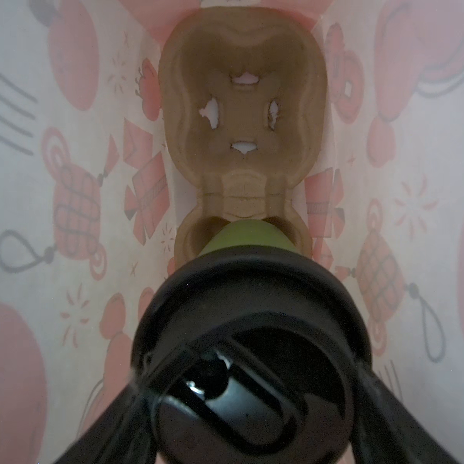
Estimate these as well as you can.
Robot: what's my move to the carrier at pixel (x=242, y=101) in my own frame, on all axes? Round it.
1 cm to the left; 8 cm up; 13 cm forward
